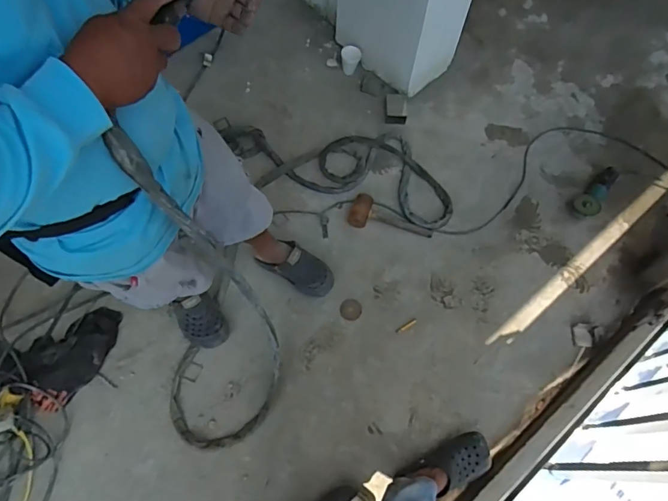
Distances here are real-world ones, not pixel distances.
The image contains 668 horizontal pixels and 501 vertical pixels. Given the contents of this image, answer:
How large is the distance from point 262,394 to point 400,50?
1209 mm

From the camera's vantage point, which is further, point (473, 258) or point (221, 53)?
point (221, 53)

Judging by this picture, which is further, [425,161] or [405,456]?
[425,161]

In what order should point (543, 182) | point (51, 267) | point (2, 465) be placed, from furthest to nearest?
point (543, 182) > point (2, 465) > point (51, 267)

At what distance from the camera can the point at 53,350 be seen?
134.8cm

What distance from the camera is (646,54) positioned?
6.297 feet

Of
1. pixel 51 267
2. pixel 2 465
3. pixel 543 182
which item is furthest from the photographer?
pixel 543 182

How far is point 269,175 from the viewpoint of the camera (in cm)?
161.0

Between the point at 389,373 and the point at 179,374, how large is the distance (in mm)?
611

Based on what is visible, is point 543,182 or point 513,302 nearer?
point 513,302

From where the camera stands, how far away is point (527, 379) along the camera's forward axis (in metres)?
1.38

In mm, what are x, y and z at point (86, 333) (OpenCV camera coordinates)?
(-720, 240, 1364)

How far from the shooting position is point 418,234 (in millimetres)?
1560

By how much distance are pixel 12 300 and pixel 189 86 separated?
3.059 ft

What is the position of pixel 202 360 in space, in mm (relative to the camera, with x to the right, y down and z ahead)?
(-388, 323, 1387)

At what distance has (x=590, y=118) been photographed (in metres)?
1.80

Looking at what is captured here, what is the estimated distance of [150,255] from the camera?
2.468 feet

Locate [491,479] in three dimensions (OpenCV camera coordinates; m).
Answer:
(0.397, 0.578, 1.196)

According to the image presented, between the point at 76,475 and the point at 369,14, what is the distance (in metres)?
1.66

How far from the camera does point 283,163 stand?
161.8 centimetres

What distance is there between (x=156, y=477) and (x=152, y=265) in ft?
2.57

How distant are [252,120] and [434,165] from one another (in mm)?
684

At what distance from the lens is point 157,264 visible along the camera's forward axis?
0.78 metres
